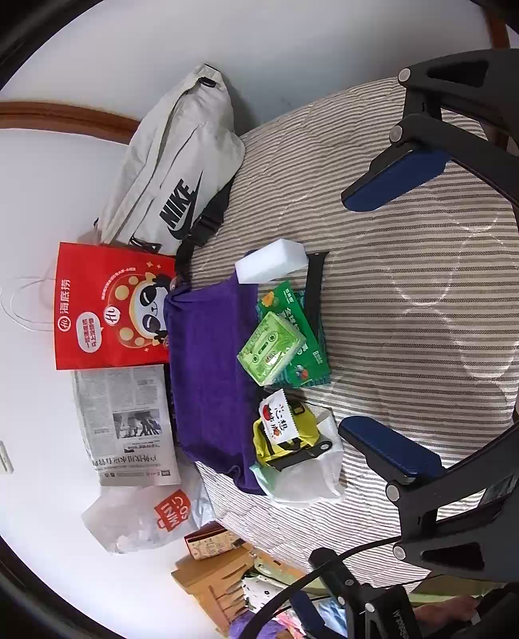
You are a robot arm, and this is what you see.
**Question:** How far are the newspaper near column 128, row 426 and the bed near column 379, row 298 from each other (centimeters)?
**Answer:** about 50.4 cm

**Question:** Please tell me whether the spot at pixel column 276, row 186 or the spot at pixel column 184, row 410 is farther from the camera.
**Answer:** the spot at pixel column 184, row 410

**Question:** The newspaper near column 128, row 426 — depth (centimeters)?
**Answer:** about 40.3 cm

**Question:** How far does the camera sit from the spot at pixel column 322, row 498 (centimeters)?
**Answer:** about 23.7 cm

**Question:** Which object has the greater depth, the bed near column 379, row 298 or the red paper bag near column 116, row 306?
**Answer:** the red paper bag

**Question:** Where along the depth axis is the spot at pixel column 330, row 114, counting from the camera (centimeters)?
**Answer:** about 27.8 cm

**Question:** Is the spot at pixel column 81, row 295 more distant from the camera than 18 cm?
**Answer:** yes

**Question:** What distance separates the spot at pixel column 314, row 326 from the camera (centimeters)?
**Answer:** about 28.0 cm

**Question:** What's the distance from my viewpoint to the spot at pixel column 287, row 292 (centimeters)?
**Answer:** about 30.4 cm

